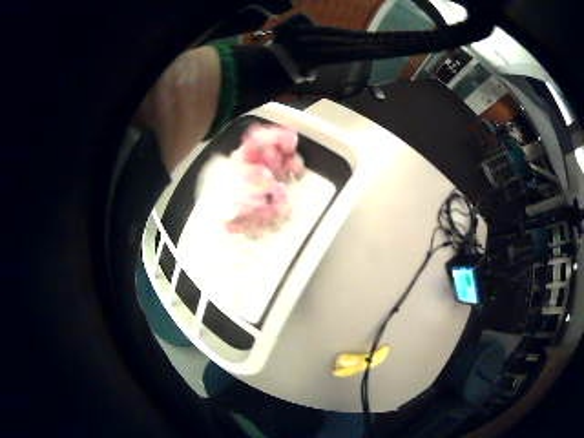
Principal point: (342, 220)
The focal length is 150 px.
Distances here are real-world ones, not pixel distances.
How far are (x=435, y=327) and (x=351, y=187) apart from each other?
418mm

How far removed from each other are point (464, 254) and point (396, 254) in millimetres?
210

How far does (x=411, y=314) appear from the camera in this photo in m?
0.281

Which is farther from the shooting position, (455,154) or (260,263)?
(455,154)

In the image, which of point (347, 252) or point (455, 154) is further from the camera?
point (455, 154)

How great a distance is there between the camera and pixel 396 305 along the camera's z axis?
0.263 metres

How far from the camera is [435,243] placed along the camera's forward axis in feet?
1.086

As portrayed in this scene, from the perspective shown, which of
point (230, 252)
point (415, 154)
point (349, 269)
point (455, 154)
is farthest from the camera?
point (455, 154)

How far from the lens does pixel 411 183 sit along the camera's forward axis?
361 mm

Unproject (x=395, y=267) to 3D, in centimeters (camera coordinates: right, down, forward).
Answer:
(11.3, 10.0, 29.8)

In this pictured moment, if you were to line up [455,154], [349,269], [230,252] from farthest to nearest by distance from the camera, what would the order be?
[455,154] → [349,269] → [230,252]

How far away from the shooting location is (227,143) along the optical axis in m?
0.185

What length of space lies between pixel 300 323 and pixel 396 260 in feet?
0.784

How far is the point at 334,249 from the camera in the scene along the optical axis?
0.287 m

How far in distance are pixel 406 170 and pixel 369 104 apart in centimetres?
138.7

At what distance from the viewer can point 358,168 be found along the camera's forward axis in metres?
0.180

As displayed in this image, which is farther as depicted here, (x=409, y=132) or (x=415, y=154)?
(x=409, y=132)

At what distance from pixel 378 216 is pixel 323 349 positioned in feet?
1.017

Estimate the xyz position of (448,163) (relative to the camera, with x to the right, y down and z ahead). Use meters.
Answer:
(1.047, -0.570, 1.169)

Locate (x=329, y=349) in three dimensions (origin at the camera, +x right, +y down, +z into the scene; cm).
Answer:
(-2.7, 26.4, 23.0)

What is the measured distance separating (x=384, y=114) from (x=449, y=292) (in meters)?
1.578

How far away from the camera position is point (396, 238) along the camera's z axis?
315mm

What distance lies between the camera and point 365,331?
0.253m
